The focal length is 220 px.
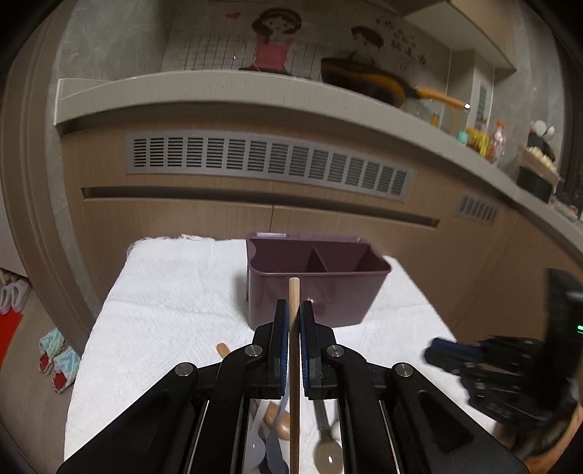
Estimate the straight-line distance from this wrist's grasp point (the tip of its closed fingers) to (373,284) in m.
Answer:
0.187

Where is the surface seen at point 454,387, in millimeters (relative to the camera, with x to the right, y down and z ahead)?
(250, 217, 226)

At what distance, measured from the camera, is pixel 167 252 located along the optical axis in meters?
0.383

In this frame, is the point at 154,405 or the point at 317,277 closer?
the point at 154,405

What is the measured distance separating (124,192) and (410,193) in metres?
0.623

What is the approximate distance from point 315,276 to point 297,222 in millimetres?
225

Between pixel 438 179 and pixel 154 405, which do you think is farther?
pixel 438 179

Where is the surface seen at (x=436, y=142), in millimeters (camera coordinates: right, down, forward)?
(307, -221, 366)

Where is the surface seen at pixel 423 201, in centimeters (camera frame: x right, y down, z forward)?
(31.8, -11.0, 46.9)

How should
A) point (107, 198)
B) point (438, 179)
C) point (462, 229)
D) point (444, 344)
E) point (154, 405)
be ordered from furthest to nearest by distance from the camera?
point (462, 229)
point (438, 179)
point (107, 198)
point (444, 344)
point (154, 405)

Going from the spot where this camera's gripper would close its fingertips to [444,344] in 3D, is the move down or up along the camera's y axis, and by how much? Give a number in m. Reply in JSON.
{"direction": "down", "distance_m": 0.056}

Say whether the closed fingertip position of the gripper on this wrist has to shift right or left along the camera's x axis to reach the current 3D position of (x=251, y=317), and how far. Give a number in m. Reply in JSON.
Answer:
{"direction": "left", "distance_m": 0.051}

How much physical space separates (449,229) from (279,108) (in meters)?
0.546

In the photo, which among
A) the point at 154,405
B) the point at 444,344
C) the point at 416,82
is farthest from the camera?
the point at 416,82

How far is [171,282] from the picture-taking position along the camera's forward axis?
326mm

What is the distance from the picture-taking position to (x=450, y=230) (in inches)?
21.07

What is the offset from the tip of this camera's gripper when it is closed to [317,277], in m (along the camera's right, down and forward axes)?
(0.029, 0.000, 0.116)

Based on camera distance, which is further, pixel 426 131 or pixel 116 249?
pixel 116 249

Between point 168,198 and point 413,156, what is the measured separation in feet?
1.694

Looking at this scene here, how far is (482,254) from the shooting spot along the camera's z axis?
2.061ft

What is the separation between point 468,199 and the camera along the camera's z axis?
48.8cm

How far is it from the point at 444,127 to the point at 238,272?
1.209 metres

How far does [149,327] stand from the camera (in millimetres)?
245

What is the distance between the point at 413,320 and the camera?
0.347 metres

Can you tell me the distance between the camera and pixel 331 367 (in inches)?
2.76

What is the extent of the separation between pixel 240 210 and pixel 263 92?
0.737ft

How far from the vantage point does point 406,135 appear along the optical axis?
35.4 cm
